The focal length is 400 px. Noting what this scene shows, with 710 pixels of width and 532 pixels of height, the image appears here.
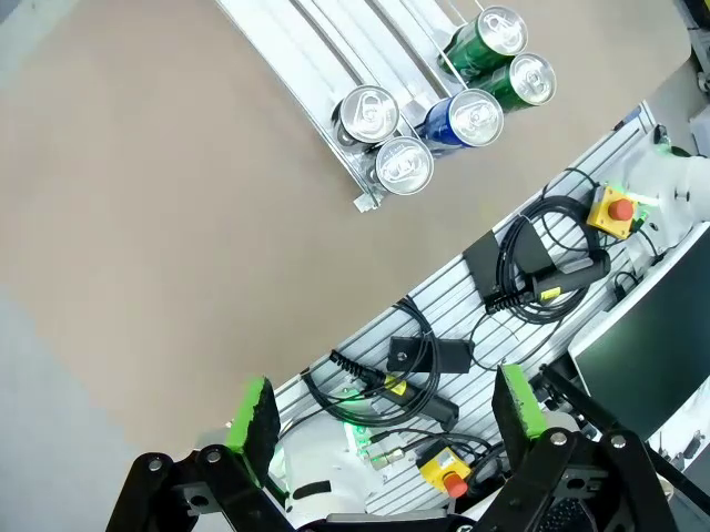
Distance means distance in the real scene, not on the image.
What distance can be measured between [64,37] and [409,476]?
37.17 inches

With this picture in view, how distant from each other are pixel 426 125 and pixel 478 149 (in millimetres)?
125

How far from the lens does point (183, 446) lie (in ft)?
1.659

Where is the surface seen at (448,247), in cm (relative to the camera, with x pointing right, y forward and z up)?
(12.4, 51.5, 3.0)

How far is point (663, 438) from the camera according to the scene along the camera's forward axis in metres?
0.725

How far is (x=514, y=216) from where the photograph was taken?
647 millimetres

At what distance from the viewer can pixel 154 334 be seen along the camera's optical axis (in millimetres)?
479

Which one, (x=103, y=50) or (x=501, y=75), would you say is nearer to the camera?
(x=501, y=75)

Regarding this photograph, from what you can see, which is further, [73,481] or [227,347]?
[73,481]

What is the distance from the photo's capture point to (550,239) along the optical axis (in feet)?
2.269

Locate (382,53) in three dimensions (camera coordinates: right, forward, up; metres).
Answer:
(0.036, 0.460, 0.276)

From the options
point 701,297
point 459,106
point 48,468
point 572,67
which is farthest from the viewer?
point 48,468

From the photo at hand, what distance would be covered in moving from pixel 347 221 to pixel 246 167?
140mm

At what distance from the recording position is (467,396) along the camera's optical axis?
0.703 m

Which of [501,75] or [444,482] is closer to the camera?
[501,75]

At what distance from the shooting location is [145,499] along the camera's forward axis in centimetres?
8.2

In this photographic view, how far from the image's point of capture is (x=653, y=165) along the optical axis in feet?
1.895

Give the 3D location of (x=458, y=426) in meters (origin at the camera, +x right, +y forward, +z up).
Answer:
(0.197, 0.702, -0.292)

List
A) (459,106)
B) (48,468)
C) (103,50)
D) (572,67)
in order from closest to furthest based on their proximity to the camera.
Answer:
(459,106) < (103,50) < (572,67) < (48,468)

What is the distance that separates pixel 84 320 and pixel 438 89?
564 mm

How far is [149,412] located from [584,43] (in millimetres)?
870

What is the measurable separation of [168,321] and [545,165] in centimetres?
55.8

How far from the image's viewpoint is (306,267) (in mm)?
494
